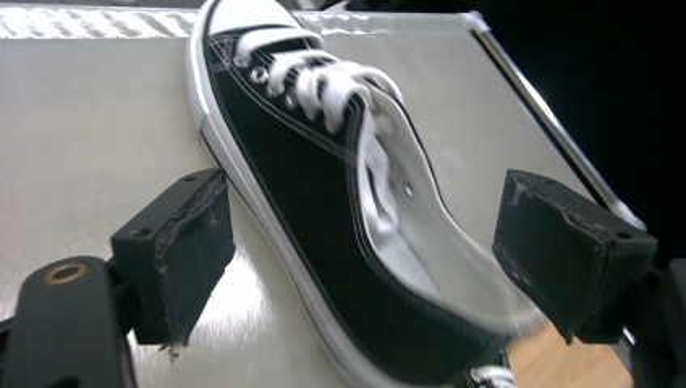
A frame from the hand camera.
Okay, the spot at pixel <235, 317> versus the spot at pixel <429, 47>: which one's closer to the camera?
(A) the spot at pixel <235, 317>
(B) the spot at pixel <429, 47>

A

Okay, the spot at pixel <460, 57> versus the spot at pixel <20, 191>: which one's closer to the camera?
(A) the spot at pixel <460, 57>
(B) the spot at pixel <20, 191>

B

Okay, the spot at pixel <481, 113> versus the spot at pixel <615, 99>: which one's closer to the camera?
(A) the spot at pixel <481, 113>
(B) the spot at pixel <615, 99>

A

